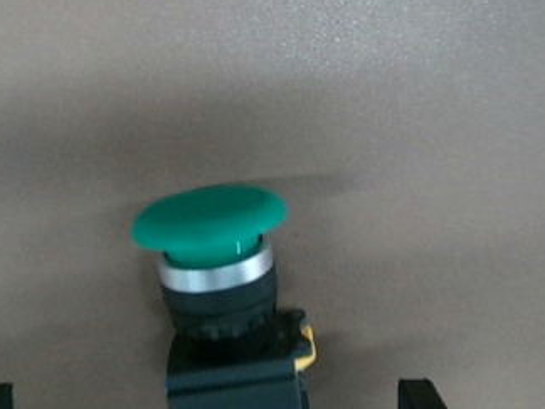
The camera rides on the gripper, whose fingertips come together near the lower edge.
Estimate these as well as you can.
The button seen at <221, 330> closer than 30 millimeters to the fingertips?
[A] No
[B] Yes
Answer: [B]
